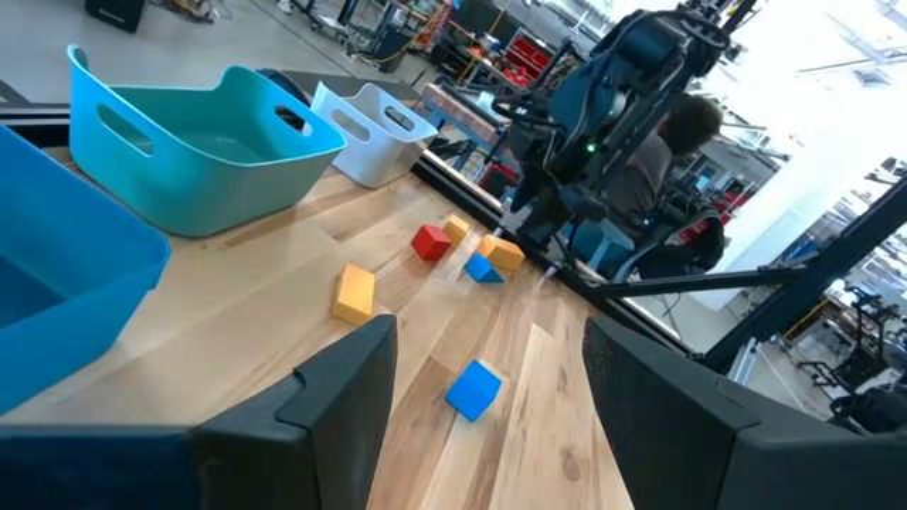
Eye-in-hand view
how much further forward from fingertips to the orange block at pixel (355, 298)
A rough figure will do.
Roughly 25 cm ahead of the tips.
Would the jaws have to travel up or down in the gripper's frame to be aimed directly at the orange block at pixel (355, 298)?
For pointing at the orange block at pixel (355, 298), the required vertical shift in the end effector's frame is down.
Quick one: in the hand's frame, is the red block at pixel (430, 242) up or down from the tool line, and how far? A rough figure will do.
The up/down offset of the red block at pixel (430, 242) from the tool axis, in the gripper frame, is 11 cm down.
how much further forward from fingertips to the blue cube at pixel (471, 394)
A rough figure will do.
Roughly 20 cm ahead of the tips.
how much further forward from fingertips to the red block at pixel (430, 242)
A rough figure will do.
Roughly 41 cm ahead of the tips.
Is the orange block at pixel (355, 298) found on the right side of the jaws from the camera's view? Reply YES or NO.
NO
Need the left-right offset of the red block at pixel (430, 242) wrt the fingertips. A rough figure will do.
4 cm to the left to line up with the red block at pixel (430, 242).
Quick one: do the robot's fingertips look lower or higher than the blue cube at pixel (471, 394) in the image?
In the image, the robot's fingertips appear higher than the blue cube at pixel (471, 394).
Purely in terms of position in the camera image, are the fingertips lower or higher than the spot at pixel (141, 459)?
The fingertips are higher in the camera image.
